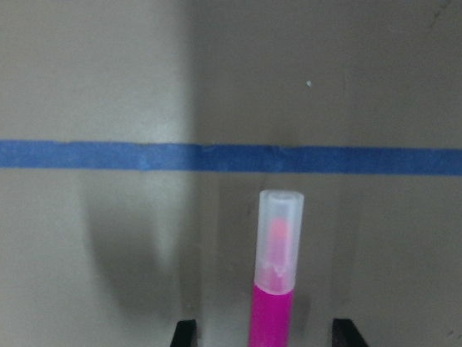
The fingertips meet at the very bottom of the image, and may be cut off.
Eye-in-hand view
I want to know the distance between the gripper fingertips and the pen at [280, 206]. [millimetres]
roughly 59 millimetres
